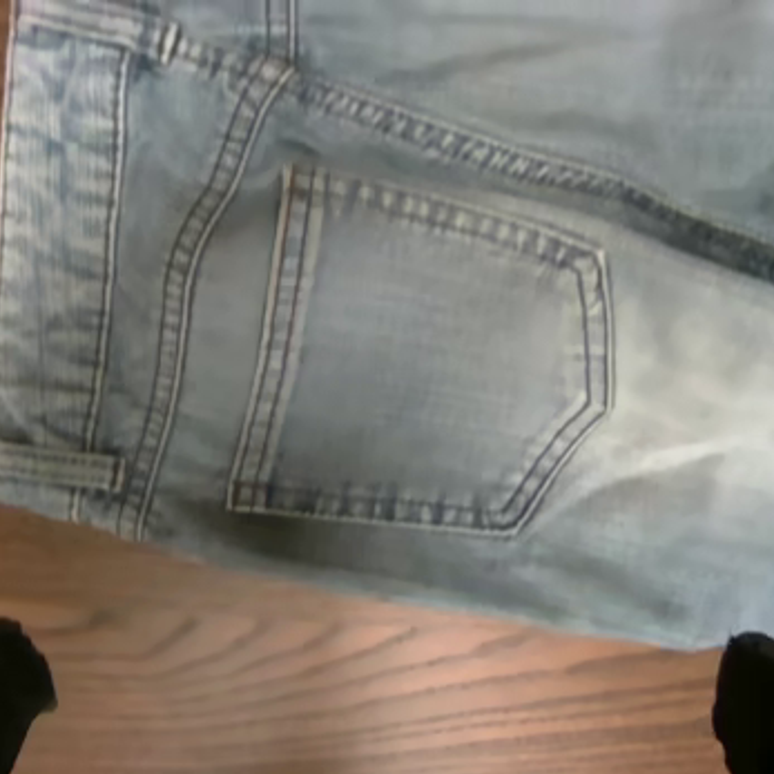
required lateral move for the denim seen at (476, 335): right
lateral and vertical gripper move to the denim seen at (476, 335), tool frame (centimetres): right 3.7, down 2.3
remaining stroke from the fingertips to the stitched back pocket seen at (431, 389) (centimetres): 17.6
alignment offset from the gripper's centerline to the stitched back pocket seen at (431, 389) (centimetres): right 2.1, down 4.3
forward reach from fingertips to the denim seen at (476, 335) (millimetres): 180
